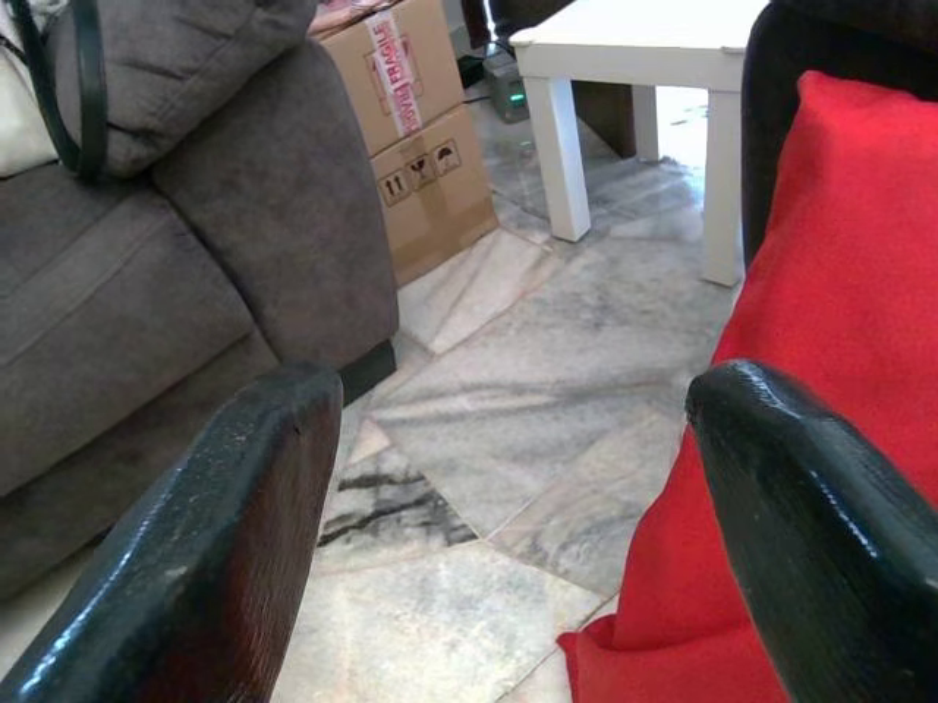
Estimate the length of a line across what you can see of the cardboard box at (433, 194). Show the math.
Actual span ≈ 22.5 cm
Edge pixels: (419, 132), (448, 257)
Span in pixels = √((448 - 419)² + (257 - 132)²) = 128 px
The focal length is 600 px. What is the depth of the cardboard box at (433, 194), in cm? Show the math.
Depth = focal length × actual span / span in pixels = 600 × 22.5 / 128 = 105.5 cm
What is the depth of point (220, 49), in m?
0.534
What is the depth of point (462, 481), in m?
0.754
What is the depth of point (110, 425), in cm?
65.8
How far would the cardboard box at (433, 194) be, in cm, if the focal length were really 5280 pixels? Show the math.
Depth = focal length × actual span / span in pixels = 5280 × 22.5 / 128 = 928.1 cm
